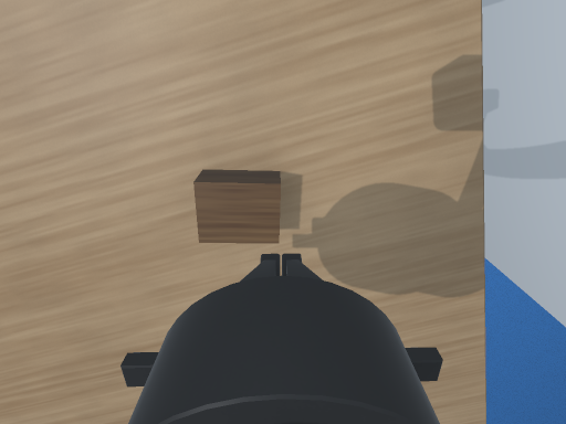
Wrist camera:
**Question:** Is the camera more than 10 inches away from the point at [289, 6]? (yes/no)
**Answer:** No.

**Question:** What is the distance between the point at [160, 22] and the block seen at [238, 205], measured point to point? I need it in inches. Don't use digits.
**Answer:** Four inches.

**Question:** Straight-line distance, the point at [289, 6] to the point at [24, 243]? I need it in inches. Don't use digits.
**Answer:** Nine inches.

